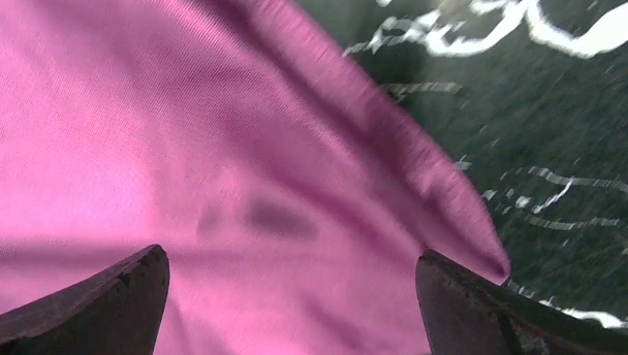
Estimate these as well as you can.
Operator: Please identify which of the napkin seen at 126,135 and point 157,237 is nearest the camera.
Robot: The closer one is the napkin seen at 126,135.
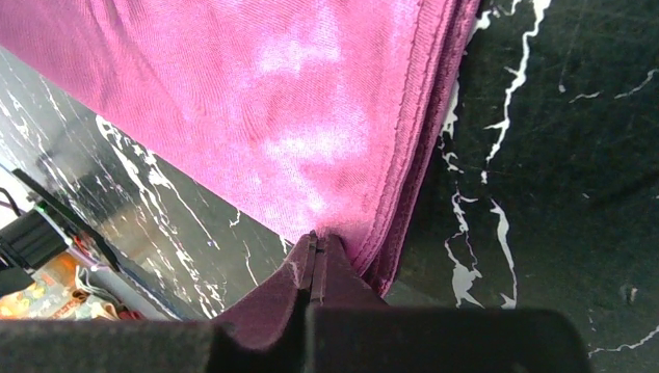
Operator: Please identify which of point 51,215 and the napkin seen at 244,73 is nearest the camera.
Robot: The closer one is the napkin seen at 244,73.
